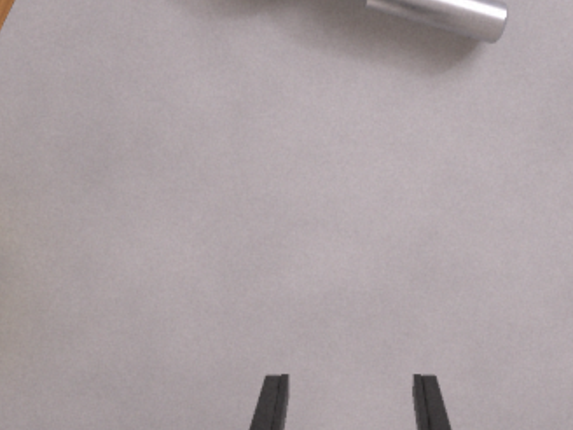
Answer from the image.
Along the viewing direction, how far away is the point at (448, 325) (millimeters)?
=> 230 millimeters.
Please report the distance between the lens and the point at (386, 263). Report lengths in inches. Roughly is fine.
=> 9 inches.
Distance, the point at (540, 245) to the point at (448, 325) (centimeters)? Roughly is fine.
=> 4 centimeters.
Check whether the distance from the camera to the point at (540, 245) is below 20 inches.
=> Yes.
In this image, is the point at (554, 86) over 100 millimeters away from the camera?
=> Yes.
